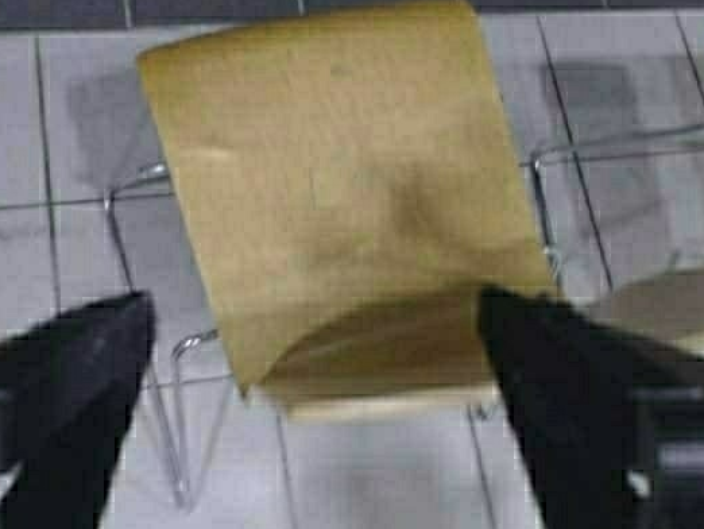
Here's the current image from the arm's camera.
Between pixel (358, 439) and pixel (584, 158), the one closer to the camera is pixel (358, 439).
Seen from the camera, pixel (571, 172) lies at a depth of five feet.
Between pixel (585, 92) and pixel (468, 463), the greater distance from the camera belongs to pixel (585, 92).
